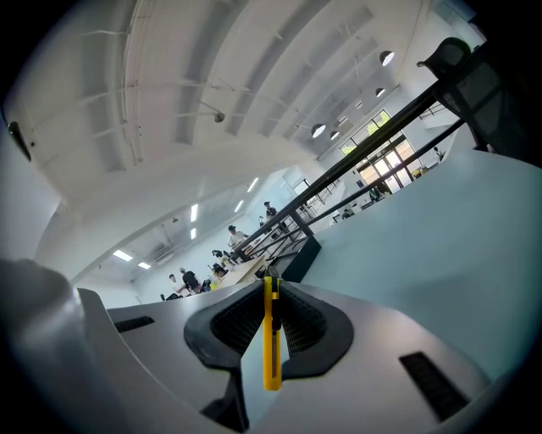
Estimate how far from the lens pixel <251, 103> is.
approximately 2.45 metres
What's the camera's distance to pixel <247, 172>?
approximately 3.10 metres
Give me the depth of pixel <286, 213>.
approximately 1.09 metres
